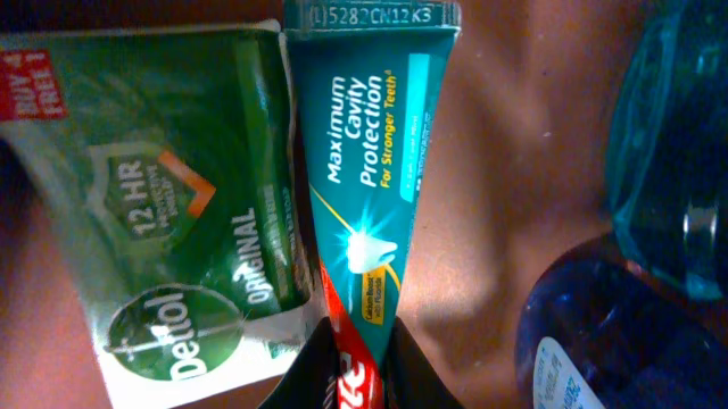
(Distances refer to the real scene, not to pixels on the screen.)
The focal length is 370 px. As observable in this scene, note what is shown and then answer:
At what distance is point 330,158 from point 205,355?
57 millimetres

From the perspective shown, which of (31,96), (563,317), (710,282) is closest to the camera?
(31,96)

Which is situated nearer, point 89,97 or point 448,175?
point 89,97

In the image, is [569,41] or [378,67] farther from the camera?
[569,41]

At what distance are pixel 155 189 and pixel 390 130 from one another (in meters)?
0.045

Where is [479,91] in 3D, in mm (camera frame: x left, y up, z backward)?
(-32, 32, -102)

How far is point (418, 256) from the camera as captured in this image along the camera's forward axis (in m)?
0.120

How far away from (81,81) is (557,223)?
5.08 inches

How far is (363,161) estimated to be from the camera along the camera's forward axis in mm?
68

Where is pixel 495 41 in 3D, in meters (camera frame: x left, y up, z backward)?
(-0.035, 0.044, -0.097)

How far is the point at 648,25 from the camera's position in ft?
0.326

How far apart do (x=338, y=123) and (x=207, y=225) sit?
0.110 ft

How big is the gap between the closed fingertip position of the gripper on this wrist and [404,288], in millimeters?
32

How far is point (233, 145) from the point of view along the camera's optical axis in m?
0.071

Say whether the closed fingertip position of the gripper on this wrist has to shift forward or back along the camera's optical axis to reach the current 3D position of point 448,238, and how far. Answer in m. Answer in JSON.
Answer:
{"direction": "forward", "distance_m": 0.023}

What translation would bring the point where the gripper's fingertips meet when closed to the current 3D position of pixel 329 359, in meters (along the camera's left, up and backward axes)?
(0.006, 0.003, 0.021)

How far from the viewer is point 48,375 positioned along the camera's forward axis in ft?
0.385

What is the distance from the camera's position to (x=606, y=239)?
12.5 cm

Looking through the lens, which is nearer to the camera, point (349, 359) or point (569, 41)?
point (349, 359)

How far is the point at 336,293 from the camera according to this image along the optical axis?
0.073 metres

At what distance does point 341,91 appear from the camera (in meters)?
0.066

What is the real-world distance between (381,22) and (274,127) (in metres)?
0.028

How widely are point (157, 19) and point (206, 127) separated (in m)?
0.039

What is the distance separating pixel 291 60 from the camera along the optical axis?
6.8cm

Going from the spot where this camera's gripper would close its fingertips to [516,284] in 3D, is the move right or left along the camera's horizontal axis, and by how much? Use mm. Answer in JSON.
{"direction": "right", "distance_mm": 55}

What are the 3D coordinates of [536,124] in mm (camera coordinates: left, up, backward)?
(-50, 24, -107)

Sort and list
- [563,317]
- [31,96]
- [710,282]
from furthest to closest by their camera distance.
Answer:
[563,317] → [710,282] → [31,96]
